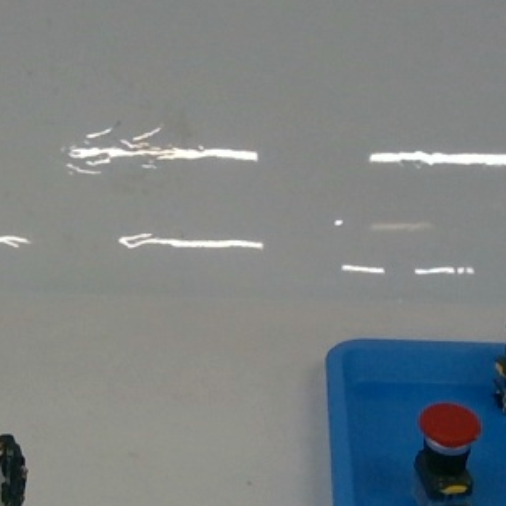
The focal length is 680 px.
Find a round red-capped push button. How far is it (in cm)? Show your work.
Position in the image: (449, 426)
Opposite edges: (419, 425), (479, 425)
Apparent span = 479 − 419 = 60 px
True span ≈ 3.7 cm
Depth = focal length × true span ÷ apparent span = 680 × 3.7 ÷ 60 = 41.9 cm
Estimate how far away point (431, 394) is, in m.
0.571
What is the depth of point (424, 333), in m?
0.668
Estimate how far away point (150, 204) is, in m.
0.741
